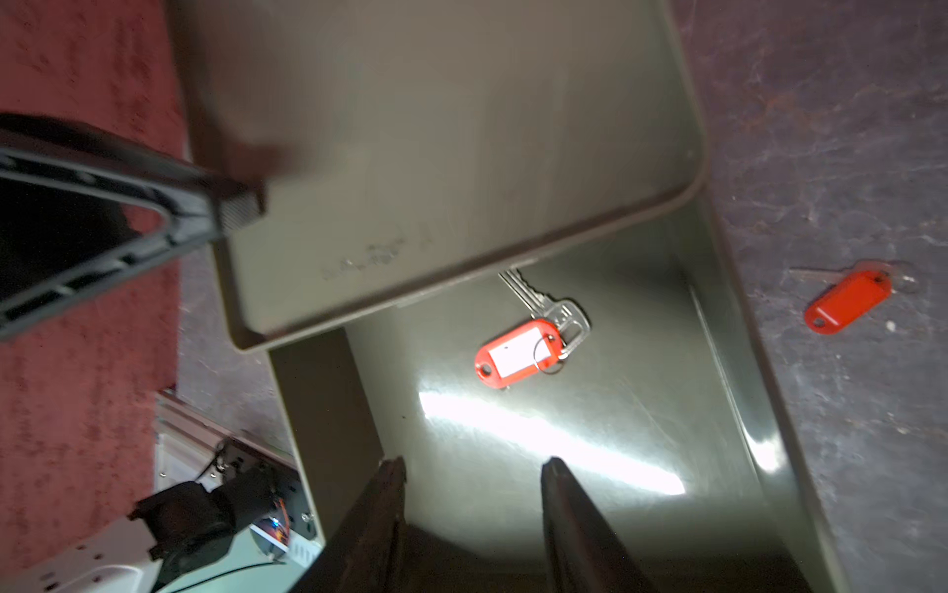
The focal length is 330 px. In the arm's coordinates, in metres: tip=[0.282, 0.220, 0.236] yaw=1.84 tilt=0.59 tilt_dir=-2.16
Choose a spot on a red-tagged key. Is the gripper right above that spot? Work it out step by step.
Red-tagged key: at (525, 351)
Where the gripper would land: (534, 392)
Error right in the image ≈ -0.004 m
Error up in the image ≈ 0.021 m
Image right, in the arm's axes = (cos(yaw), sin(yaw)) = (cos(1.84), sin(1.84)) = (-0.266, 0.964)
Image up, in the arm's axes = (-sin(yaw), cos(yaw)) = (-0.964, -0.266)
Move = error right × image right + error up × image up = -0.004 × (-0.266, 0.964) + 0.021 × (-0.964, -0.266) = (-0.019, -0.009) m
Target = tip + move = (0.282, 0.220) + (-0.019, -0.009) = (0.263, 0.211) m
Length of the move = √((-0.019)² + (-0.009)²) = 0.021 m
Lined up (within 0.02 m)? 0.021 ≥ 0.02, so no
